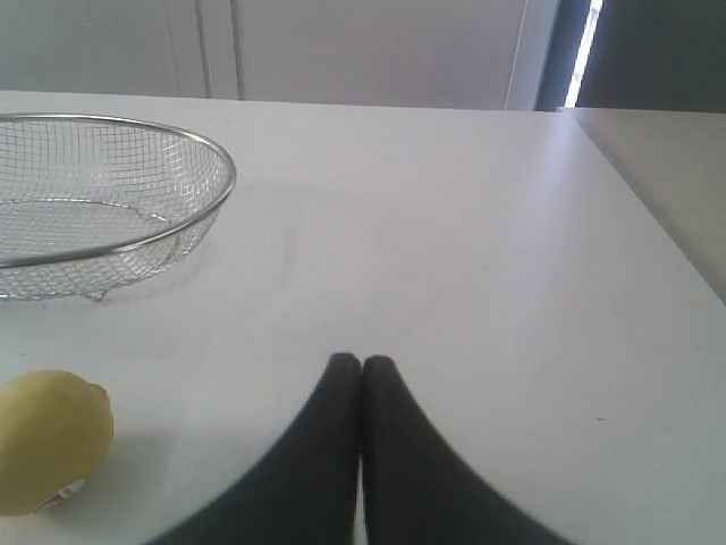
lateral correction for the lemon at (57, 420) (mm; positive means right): -129
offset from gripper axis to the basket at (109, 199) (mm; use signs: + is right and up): [-212, -57]
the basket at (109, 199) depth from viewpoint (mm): 484
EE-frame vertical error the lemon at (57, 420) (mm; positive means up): -82
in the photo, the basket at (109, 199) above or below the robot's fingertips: above
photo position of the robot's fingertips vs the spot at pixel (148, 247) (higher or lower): lower
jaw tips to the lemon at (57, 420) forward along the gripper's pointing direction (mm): 102
